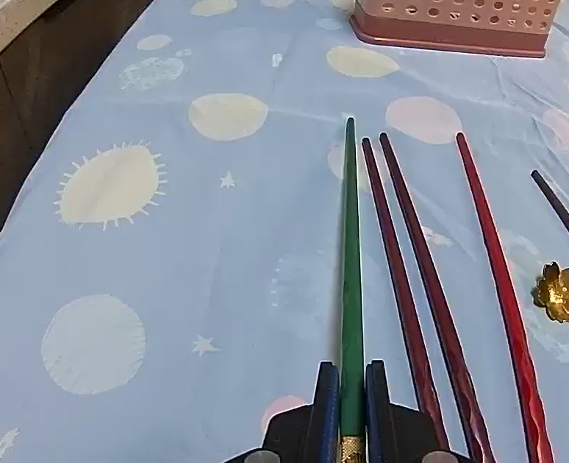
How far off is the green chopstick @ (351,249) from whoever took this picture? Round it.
19 cm
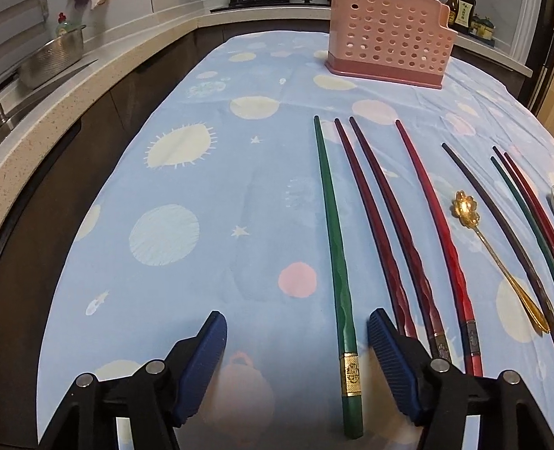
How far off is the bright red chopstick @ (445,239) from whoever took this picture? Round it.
14 cm
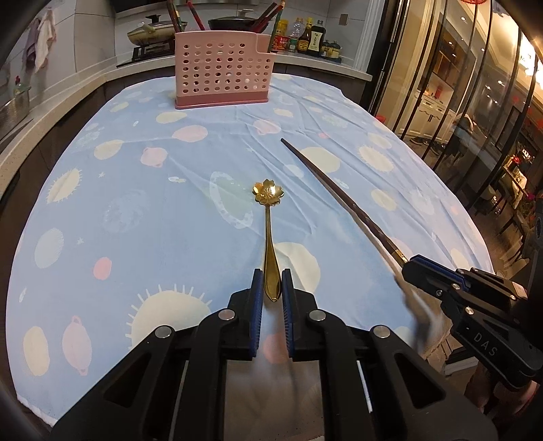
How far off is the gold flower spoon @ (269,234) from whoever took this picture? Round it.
16 cm
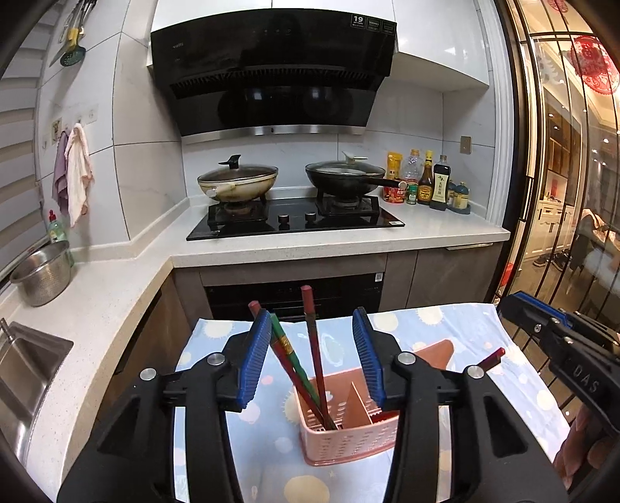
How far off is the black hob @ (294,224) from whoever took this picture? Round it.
81 cm
